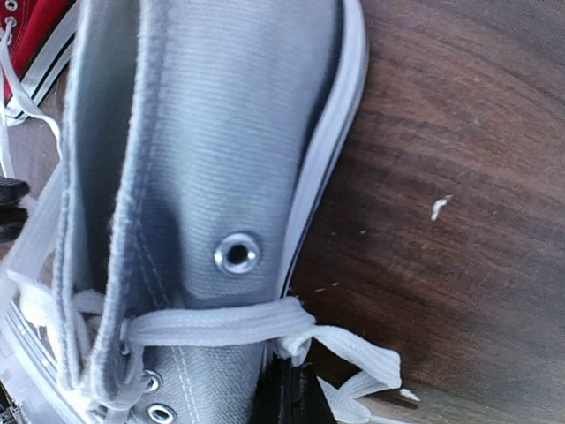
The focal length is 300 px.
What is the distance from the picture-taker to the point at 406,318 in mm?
87

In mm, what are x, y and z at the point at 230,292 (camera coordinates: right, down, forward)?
(-12, 17, 61)

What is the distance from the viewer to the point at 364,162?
0.087m

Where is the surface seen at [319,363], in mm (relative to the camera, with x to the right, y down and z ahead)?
(12, 57, 100)

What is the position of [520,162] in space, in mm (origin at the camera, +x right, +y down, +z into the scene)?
(69, -14, 69)

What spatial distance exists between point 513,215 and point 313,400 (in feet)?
0.251

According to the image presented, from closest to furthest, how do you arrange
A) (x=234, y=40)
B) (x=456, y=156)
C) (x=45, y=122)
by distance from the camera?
1. (x=234, y=40)
2. (x=456, y=156)
3. (x=45, y=122)

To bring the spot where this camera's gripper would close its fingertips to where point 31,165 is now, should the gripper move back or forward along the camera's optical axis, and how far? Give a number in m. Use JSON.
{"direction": "forward", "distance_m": 0.076}

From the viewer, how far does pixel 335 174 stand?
0.297ft

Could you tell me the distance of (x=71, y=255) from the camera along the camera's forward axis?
50 millimetres

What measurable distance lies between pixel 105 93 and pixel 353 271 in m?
0.084

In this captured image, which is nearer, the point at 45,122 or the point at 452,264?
the point at 452,264

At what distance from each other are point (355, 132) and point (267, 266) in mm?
48

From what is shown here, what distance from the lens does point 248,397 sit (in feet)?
0.229

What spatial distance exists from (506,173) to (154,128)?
0.298 ft

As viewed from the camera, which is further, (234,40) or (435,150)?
(435,150)

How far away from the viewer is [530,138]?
0.067m

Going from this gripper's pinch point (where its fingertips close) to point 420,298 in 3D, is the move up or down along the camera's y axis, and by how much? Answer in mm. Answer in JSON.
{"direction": "up", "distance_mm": 27}

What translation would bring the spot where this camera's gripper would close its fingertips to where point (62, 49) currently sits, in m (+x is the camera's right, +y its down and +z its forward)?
(-0.131, -0.146, 0.029)

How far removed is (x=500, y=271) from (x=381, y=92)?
0.066 metres

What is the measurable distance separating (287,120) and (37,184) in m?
0.210

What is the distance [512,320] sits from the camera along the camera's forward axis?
0.074 meters

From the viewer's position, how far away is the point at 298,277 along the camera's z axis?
0.099 meters

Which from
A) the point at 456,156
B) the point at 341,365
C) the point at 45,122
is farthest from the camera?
the point at 45,122

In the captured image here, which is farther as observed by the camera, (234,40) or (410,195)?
(410,195)

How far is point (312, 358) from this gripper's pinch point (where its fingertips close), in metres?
0.012

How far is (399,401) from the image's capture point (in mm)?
91
